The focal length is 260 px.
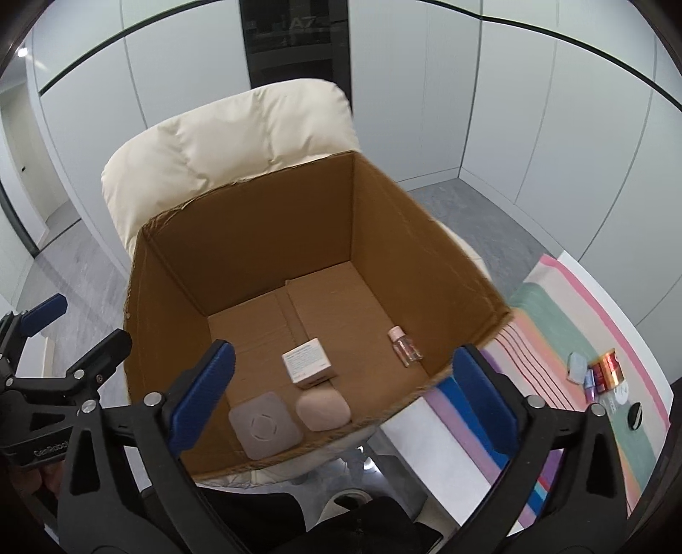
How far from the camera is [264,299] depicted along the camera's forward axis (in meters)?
0.427

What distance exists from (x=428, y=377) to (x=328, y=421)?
157 millimetres

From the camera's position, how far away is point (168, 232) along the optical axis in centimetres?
26.8

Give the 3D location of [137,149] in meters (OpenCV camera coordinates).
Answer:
(-0.362, -0.210, 0.322)

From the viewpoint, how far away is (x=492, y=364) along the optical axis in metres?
0.302

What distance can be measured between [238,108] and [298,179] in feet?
0.829

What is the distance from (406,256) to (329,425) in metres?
0.232

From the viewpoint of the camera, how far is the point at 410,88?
91.9cm

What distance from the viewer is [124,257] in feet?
2.729

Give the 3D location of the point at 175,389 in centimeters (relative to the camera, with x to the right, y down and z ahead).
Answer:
(-5.6, 4.0, 6.8)

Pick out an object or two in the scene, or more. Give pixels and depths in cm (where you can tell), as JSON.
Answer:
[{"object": "shiny red-gold spool", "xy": [608, 369]}, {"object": "pastel striped cloth", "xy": [550, 324], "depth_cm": 33.1}, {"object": "cream chair", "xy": [222, 132], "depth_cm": 40.1}]

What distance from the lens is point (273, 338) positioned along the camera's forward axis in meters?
0.385

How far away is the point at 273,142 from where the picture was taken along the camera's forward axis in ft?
1.503

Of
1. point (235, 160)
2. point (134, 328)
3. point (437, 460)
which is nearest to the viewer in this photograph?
point (134, 328)

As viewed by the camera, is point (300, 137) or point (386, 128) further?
point (386, 128)

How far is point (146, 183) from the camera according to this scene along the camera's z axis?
33.9 centimetres

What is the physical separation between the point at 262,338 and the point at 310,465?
0.680 feet

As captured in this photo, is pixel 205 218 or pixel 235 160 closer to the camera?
pixel 205 218
